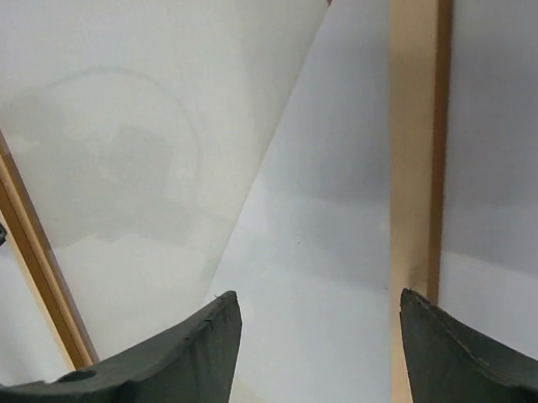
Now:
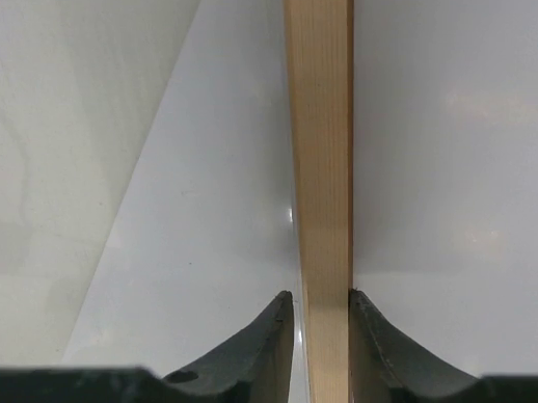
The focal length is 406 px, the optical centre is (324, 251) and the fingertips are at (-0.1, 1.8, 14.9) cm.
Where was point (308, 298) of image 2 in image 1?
[394, 284]
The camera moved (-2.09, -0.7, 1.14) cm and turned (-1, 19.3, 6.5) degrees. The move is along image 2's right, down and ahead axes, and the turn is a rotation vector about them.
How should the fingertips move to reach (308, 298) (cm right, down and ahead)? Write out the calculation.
Match in image 1: (394, 284)
Lens distortion: small
With the camera's turn undone = (394, 284) rotated by (1, -19.3, -6.5) degrees = (259, 276)
Shift in x = 259 − 308 = -49 px
Pixels from centre = 259 − 324 = -65 px
Depth = (focal length × move right − pixels from centre × move ahead) ÷ shift = (406 × (-2.09) − (-65) × 1.14) ÷ (-49) = (-848.54 − (-74.1)) ÷ (-49) = -774.44 ÷ (-49) = 15.8 cm
Right of the camera = (x − centre x) × depth ÷ focal length = (308 − 324) × 15.8 ÷ 406 = -0.6 cm
Down from the camera = (y − centre y) × depth ÷ focal length = (298 − 251) × 15.8 ÷ 406 = 1.8 cm
Offset = (right, down, depth) − fingertips = (-0.6, 1.8, 15.8) − (-0.1, 1.8, 14.9) = (-0.5, 0.0, 0.9) cm
Between the fingers? yes
